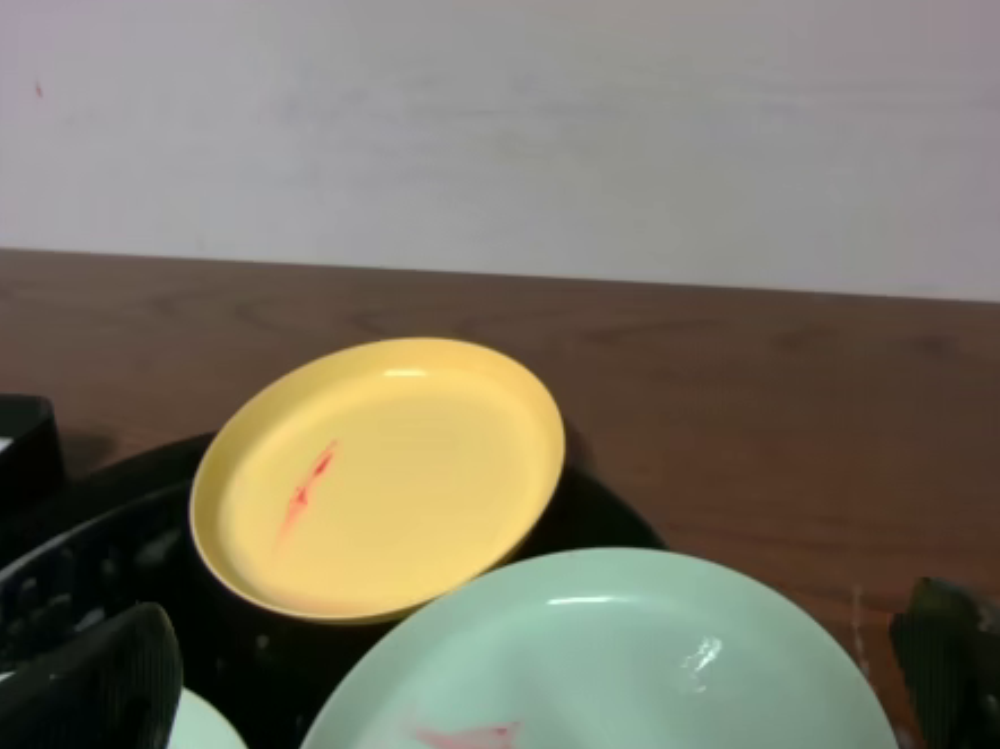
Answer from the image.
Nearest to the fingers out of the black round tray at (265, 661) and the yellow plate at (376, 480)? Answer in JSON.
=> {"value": "black round tray"}
